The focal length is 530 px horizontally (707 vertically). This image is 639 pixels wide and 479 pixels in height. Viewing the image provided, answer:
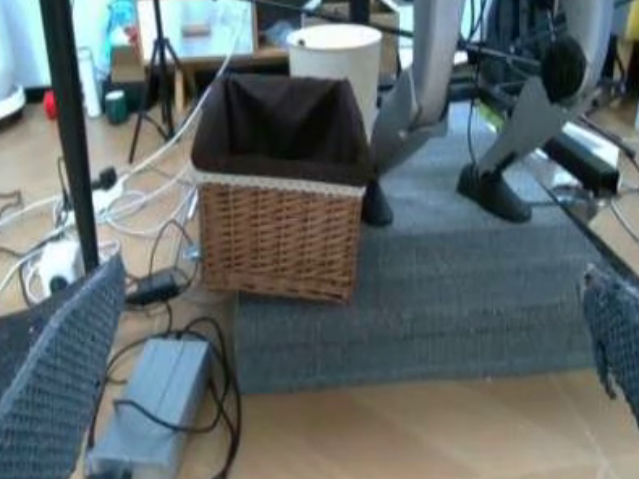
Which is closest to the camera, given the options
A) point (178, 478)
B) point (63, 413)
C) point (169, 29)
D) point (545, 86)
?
point (63, 413)

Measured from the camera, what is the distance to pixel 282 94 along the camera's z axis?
1257 mm

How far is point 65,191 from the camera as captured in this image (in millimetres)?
1588

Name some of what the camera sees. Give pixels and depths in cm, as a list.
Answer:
- wicker basket [280, 207]: 93.5 cm
- grey adapter [149, 400]: 92.4 cm

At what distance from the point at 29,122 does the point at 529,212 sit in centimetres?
210.4

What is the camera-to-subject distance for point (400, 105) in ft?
3.519

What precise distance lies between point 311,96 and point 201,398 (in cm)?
60.0

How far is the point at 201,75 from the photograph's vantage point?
2.306m

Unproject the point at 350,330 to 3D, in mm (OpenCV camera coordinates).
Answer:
(57, 126, 973)

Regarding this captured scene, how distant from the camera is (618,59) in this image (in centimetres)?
197.1

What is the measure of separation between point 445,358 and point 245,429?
0.392 m

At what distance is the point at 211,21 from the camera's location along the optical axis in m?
2.160

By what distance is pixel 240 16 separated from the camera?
215.6 cm

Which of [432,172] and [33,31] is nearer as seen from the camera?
[432,172]

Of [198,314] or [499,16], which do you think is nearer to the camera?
[198,314]

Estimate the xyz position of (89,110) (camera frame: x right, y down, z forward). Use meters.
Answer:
(-1.020, -0.430, 2.283)

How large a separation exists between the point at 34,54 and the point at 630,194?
2.476m

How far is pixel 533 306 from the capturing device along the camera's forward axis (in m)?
0.991
